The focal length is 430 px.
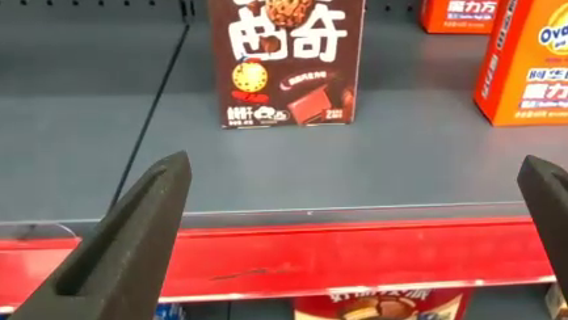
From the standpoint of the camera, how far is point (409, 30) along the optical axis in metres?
0.454

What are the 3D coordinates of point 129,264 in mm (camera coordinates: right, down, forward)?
(-30, 21, 86)

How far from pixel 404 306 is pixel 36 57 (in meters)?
0.543

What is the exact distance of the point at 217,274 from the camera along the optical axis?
0.238 metres

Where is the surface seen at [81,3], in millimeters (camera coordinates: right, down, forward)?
(-206, -161, 470)

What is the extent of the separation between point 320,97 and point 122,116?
145 mm

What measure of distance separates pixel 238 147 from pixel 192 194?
0.052 meters

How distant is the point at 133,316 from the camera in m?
0.087

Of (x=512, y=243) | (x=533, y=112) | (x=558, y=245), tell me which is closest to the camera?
(x=558, y=245)

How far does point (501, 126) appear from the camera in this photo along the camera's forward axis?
30.0 centimetres

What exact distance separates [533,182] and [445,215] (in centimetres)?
13.1

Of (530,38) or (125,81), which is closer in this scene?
(530,38)

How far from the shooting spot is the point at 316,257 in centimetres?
23.6

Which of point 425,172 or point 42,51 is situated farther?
point 42,51

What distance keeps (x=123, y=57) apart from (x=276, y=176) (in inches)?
8.87

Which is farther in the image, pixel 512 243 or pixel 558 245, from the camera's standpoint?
pixel 512 243

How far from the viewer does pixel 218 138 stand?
29.8 cm

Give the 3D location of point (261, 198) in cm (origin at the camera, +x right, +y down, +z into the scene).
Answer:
(-1.2, 2.3, 24.6)

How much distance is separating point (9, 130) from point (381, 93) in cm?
27.0

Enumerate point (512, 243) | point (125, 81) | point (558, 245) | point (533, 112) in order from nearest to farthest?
point (558, 245), point (512, 243), point (533, 112), point (125, 81)

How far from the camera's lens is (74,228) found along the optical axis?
23.6 cm

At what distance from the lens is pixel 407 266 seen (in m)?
0.238

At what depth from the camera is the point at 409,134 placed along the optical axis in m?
0.296
